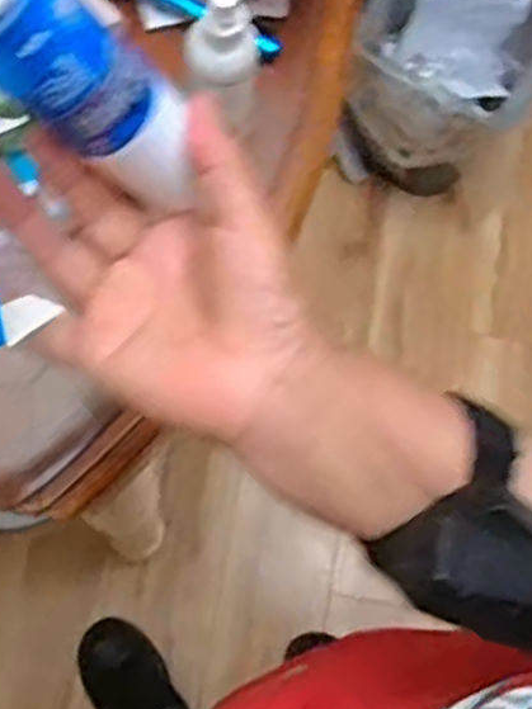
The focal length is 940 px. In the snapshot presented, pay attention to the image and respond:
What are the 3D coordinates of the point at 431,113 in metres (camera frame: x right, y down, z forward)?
(0.203, -0.298, 1.164)

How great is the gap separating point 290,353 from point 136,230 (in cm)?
8.4

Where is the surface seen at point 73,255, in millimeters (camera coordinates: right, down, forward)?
(-75, -38, 361)

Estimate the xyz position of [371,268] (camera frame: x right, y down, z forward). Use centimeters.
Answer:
(15.3, -12.7, 138.5)

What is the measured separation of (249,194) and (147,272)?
5.2 centimetres

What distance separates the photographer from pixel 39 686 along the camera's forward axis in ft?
3.888

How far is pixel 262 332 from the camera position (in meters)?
0.335

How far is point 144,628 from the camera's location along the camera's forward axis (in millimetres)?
1195

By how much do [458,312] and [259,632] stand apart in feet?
1.779

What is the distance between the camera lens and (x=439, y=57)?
128.2 cm

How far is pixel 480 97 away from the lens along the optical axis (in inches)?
51.44

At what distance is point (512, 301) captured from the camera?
137.4cm

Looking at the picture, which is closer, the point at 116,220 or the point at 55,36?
the point at 55,36

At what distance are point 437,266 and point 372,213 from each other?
122mm

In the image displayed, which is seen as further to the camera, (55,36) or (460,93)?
(460,93)

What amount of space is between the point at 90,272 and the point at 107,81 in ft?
0.282

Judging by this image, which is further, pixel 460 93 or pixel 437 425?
pixel 460 93

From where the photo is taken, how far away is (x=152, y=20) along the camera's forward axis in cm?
59.3

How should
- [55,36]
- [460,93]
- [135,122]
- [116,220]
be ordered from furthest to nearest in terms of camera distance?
[460,93] > [116,220] > [135,122] > [55,36]

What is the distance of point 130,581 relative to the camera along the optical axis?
1201 millimetres

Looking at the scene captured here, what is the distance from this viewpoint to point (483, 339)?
136.6 cm

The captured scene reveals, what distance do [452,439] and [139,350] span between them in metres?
0.118

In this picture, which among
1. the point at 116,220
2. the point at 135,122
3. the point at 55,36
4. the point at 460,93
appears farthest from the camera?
the point at 460,93
